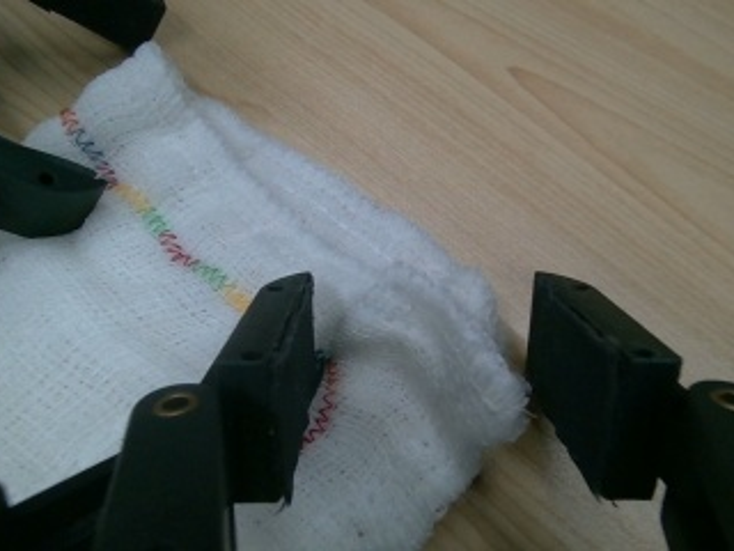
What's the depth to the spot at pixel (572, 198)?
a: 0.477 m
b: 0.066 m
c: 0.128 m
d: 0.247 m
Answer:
c
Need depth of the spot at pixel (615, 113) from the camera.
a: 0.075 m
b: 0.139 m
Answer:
b
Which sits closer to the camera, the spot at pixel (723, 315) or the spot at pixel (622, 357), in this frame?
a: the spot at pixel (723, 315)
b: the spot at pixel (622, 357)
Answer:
b
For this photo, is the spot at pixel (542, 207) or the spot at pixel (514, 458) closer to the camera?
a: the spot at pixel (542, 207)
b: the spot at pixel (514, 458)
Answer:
b
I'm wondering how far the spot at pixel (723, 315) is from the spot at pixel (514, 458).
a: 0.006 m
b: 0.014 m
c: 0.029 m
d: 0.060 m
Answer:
d
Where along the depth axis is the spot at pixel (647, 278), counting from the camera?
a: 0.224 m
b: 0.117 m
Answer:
b
